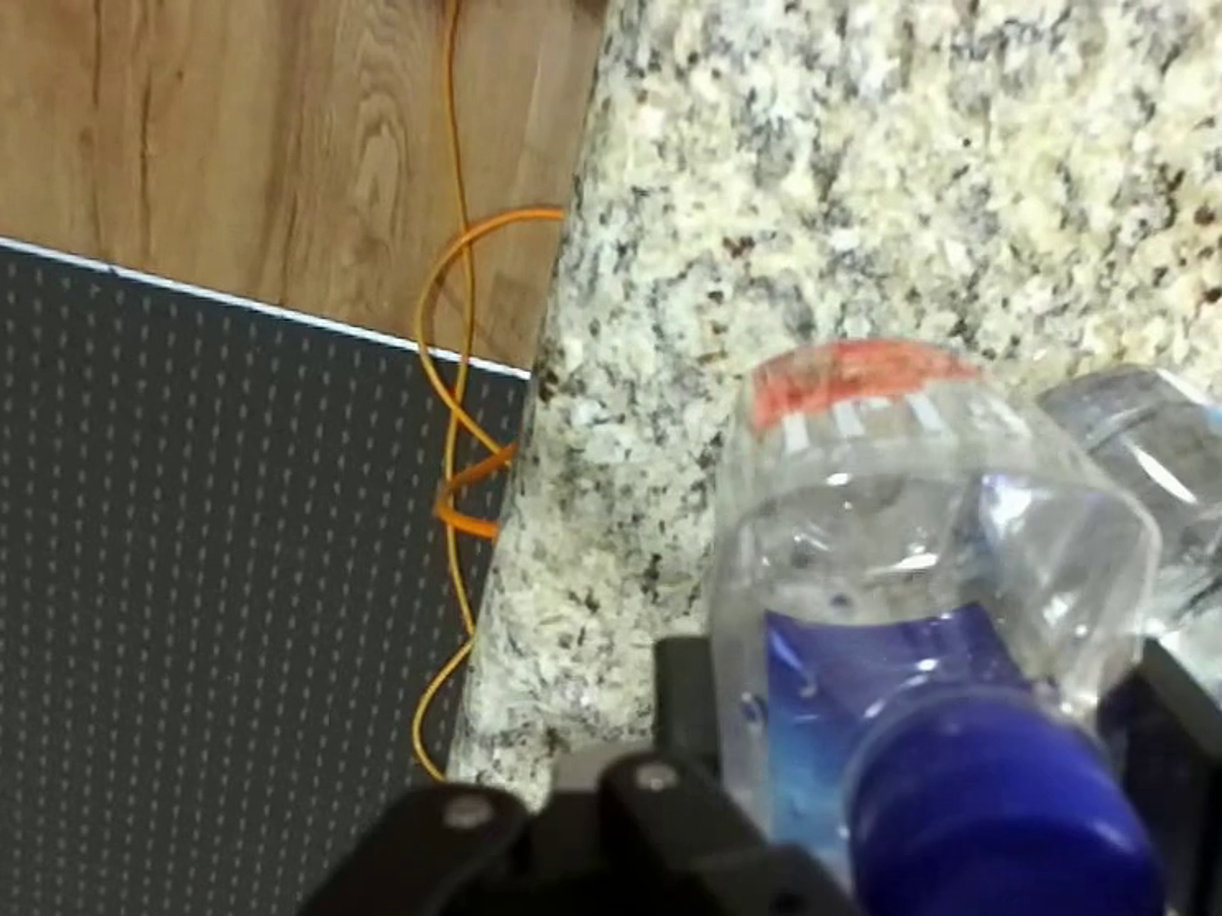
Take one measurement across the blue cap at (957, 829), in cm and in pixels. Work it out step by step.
Real size ≈ 3.0 cm
Edges: (851, 829), (1143, 829)
Size in pixels = 1143 − 851 = 292 px
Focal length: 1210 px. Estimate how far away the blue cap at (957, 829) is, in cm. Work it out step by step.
Depth = focal length × real size / size in pixels = 1210 × 3.0 / 292 = 12.4 cm
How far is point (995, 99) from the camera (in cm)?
29.1
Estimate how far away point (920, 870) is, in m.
0.122
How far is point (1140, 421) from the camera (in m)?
0.277
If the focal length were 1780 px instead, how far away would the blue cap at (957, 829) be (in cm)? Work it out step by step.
Depth = focal length × real size / size in pixels = 1780 × 3.0 / 292 = 18.3 cm
